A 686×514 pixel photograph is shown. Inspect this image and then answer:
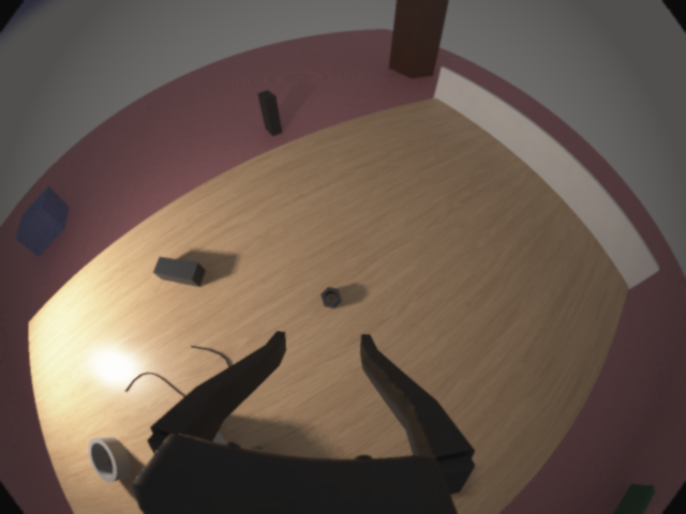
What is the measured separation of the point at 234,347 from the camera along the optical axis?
400 mm

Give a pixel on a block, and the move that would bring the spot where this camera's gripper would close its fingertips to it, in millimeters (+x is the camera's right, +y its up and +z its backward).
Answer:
[179, 271], offset (-307, 29, -268)

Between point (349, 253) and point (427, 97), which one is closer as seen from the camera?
point (349, 253)

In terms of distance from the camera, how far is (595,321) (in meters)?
0.408

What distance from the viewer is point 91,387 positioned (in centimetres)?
32.0

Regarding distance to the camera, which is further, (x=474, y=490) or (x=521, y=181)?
(x=521, y=181)

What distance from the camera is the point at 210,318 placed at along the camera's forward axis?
422 mm

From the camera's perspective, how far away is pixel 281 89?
209.5 cm

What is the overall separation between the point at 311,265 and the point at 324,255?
3.2cm

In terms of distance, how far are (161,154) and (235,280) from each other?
201.3 cm

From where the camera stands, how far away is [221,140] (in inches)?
66.30

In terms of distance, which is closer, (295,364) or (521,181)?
(295,364)

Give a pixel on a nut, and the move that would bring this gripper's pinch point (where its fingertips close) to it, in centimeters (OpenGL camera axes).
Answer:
(334, 292), offset (-0.1, -0.6, -28.0)

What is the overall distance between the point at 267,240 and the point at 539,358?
61.9 centimetres

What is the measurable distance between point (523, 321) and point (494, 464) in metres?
0.291

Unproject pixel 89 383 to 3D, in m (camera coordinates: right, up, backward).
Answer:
(-0.586, -0.294, -0.322)

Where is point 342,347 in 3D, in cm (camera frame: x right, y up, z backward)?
(-0.1, -15.1, -40.7)

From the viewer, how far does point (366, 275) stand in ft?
1.541

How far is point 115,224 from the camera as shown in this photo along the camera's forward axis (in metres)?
1.316
